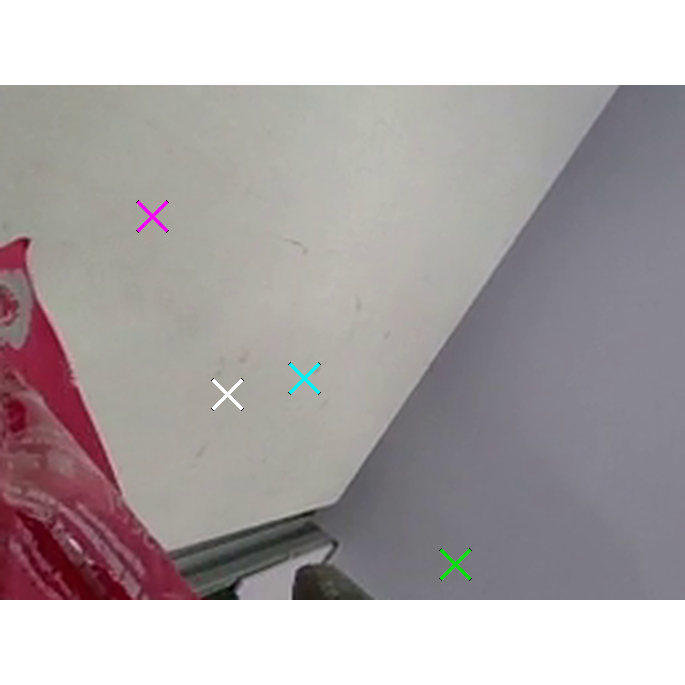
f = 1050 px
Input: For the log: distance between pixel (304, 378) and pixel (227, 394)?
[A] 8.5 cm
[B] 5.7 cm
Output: [A] 8.5 cm
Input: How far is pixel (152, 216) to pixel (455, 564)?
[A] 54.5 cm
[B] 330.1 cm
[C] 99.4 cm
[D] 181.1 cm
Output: [A] 54.5 cm
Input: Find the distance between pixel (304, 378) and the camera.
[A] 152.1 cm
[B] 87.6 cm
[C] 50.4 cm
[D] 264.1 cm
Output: [C] 50.4 cm
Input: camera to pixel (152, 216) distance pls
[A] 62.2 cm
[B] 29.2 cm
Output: [B] 29.2 cm
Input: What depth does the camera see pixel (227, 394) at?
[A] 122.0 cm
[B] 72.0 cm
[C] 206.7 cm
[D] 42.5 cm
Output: [D] 42.5 cm
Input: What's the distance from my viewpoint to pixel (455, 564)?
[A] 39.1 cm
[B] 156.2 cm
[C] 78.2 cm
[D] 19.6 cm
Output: [C] 78.2 cm
